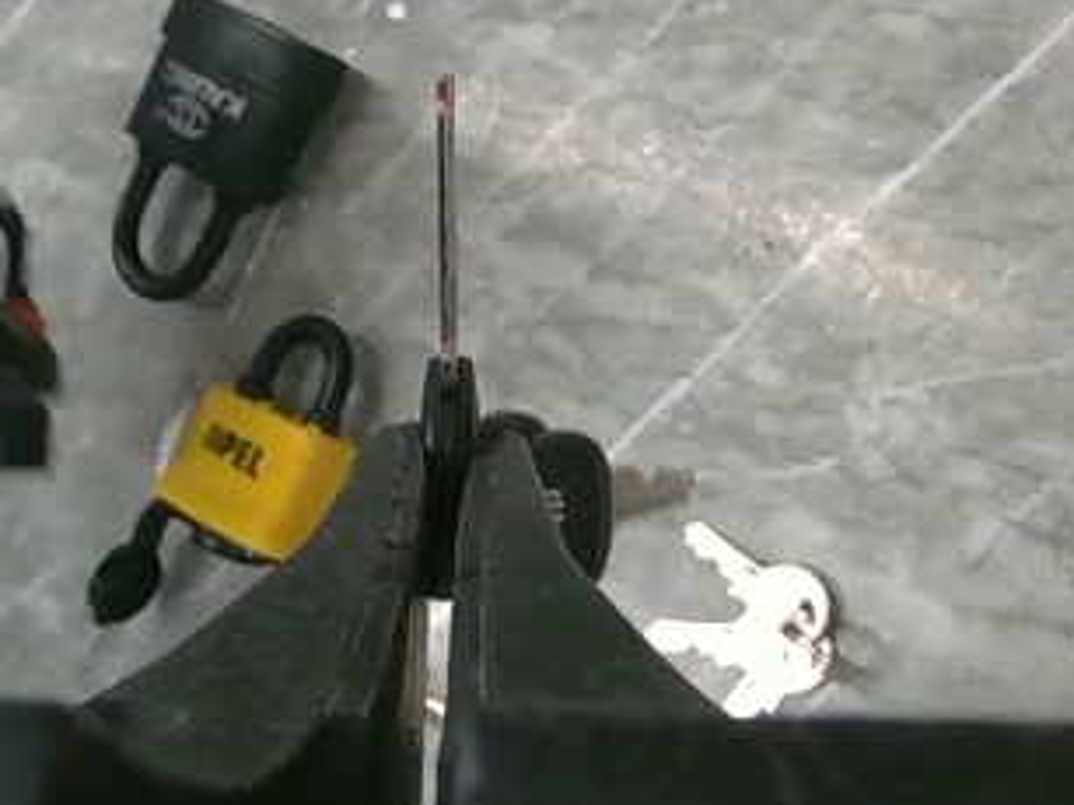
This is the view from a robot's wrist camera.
A person stands in front of the camera, facing it. Which of their hands, right or left, is farther from the yellow padlock at (x=253, y=474)? Left
Which border of the frame, left or right, lies nearest the yellow padlock at (x=253, y=474)? Left
